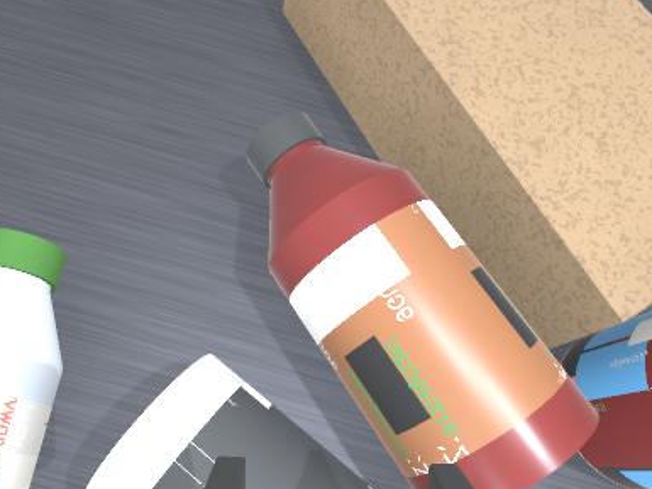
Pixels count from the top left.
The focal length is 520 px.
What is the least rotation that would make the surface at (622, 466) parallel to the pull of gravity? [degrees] around 0 degrees
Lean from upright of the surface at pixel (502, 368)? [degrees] around 88 degrees
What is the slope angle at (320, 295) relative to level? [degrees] around 60 degrees
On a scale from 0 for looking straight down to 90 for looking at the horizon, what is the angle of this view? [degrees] around 26 degrees
